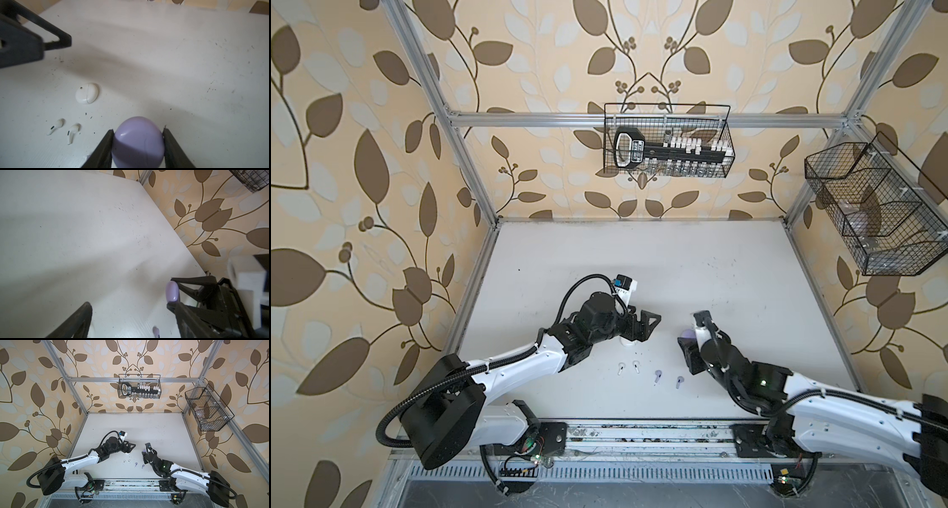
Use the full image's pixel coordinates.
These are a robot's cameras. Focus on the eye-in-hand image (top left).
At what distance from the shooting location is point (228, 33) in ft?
1.044

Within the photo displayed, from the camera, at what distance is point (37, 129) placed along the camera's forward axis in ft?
0.669

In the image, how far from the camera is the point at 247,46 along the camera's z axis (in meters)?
0.285

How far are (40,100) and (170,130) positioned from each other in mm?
318

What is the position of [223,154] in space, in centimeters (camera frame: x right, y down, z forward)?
(15.0, 12.1, 16.5)

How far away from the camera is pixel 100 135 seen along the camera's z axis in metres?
0.190

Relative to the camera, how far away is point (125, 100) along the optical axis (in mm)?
224

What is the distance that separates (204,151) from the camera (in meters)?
0.169

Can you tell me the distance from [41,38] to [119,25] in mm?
366

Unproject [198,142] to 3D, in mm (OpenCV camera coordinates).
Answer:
(112, 107, 176)

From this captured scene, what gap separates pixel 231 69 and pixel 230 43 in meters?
0.105

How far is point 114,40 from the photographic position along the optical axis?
33.5cm

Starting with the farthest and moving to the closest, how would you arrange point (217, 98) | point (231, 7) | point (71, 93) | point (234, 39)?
point (231, 7) → point (234, 39) → point (71, 93) → point (217, 98)

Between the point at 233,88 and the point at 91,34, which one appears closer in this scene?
the point at 233,88

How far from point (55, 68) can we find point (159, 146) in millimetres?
349

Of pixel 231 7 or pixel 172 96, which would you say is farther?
pixel 231 7

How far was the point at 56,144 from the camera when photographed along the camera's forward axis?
18.8 centimetres

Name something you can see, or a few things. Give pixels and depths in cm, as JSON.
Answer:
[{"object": "lilac case", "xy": [138, 142], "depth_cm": 8.1}, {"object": "white case", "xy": [86, 93], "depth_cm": 21.5}, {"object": "white earbuds", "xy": [56, 126], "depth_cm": 19.4}]
